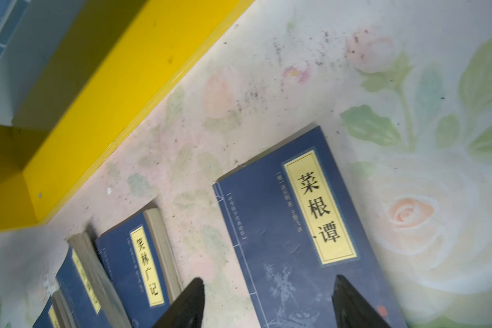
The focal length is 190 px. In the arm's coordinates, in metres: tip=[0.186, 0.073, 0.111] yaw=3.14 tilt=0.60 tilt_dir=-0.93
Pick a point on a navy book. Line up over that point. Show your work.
Navy book: at (94, 326)
Spot straight below the gripper: (302, 233)
Error right in the picture ≈ -0.309 m
Error up in the picture ≈ -0.154 m
Picture right, in the arm's axes = (cos(yaw), sin(yaw)) = (cos(3.14), sin(3.14)) = (-1.000, 0.002)
Picture up, in the arm's axes = (-sin(yaw), cos(yaw)) = (-0.002, -1.000)
Move = error right * picture right + error up * picture up = -0.309 * (-1.000, 0.002) + (-0.154) * (-0.002, -1.000) = (0.309, 0.153) m
Goal = tip + move = (0.186, 0.073) + (0.309, 0.153) = (0.495, 0.226) m
Distance to move = sqrt(0.309^2 + 0.153^2) = 0.345 m
Lined up already (within 0.02 m)? 0.345 >= 0.02, so no
